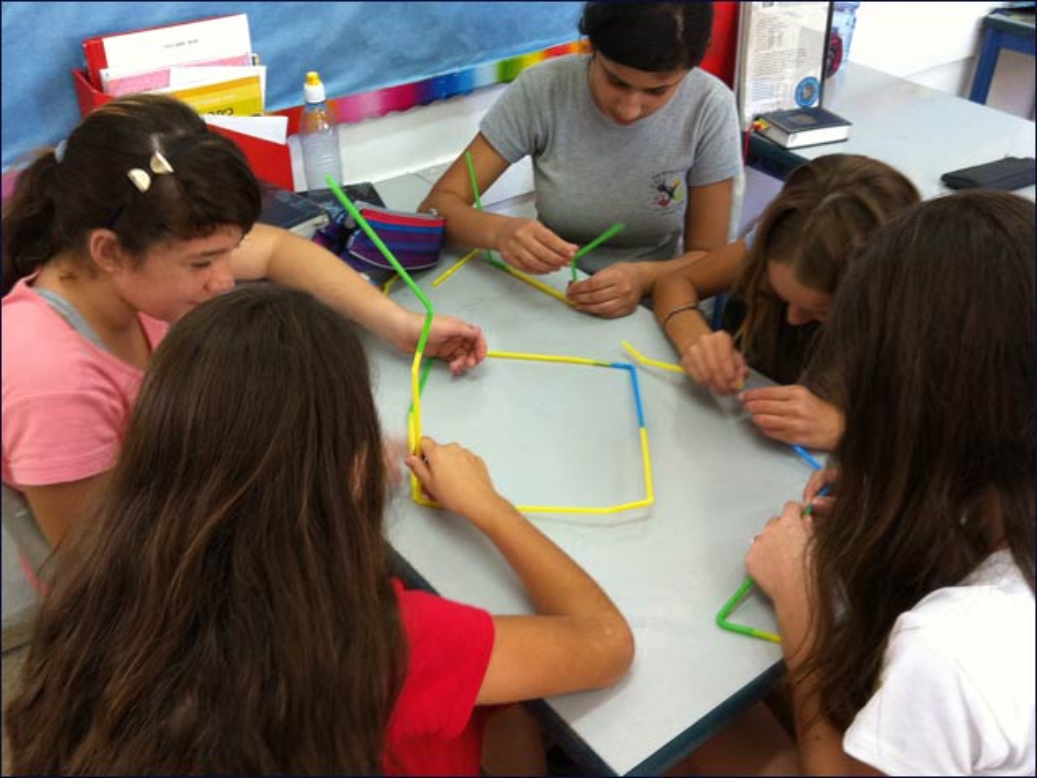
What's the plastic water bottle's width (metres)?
Approximately 0.07 m.
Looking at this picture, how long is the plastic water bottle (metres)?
Approximately 0.22 m.
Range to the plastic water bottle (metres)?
Approximately 2.47 m.
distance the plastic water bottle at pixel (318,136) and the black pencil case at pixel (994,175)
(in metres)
Approximately 1.23 m.
